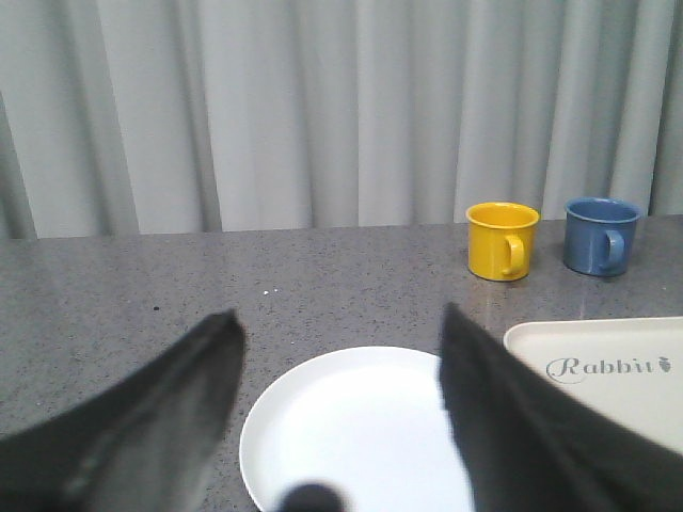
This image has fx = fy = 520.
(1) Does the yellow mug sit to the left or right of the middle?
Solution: right
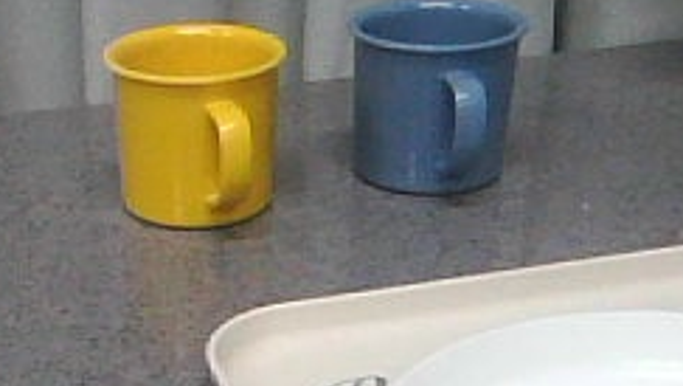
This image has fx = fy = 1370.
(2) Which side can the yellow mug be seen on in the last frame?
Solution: left
